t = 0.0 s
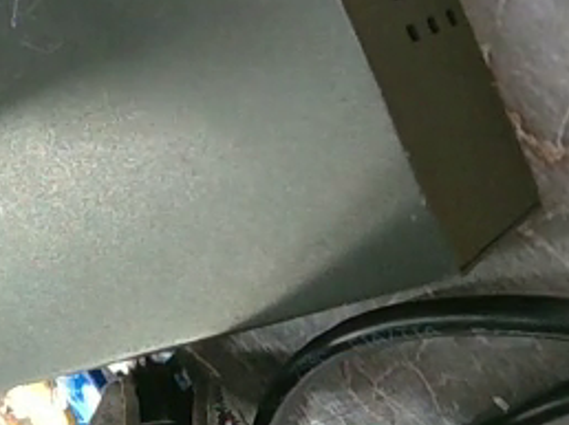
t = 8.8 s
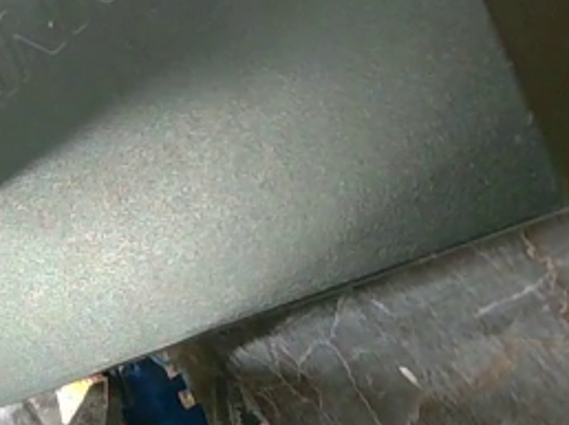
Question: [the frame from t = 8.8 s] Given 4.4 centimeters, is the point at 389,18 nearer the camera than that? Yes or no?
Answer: no

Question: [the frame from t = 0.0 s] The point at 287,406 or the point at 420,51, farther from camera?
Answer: point at 287,406

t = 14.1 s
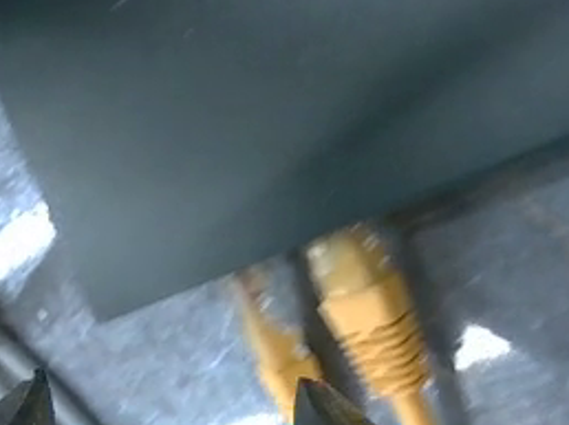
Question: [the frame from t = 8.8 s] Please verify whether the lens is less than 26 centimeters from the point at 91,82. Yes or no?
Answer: yes

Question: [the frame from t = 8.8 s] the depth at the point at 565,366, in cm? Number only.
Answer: 11.2

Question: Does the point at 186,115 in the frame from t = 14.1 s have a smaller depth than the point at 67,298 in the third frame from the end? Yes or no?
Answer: no

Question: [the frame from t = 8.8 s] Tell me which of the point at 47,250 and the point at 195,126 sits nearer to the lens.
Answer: point at 195,126

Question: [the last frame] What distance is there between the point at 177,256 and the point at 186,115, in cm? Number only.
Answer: 2.8

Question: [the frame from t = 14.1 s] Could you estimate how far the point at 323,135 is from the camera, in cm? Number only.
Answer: 14.6

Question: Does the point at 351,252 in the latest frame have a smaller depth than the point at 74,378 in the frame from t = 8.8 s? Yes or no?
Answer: no

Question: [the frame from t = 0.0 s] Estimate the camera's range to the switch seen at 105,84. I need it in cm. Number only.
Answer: 11.2

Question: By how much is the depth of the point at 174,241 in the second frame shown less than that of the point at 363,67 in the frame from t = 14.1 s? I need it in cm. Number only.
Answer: 2.7

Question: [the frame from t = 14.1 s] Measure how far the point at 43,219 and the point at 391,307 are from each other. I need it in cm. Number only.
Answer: 10.5

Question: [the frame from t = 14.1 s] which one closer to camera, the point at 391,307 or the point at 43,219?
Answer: point at 391,307

